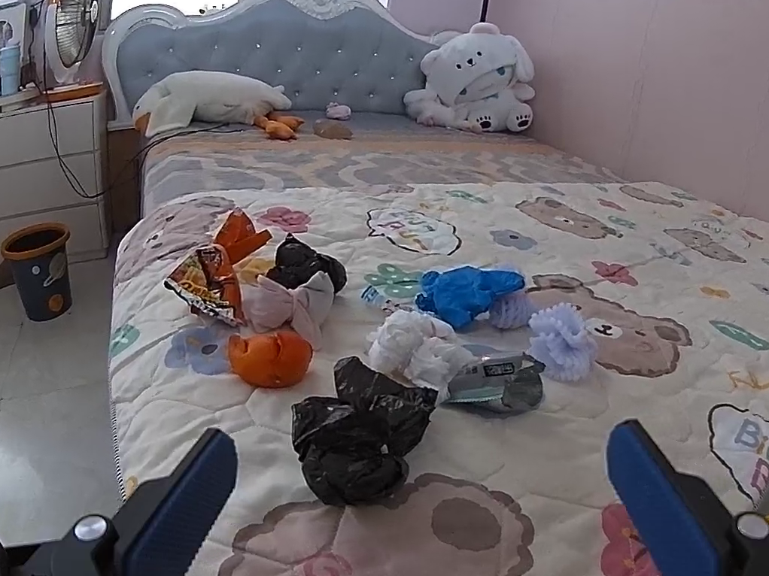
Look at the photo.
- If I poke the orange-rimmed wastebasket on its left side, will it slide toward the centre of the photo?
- yes
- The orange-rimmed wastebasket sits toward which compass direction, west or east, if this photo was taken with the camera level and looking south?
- east
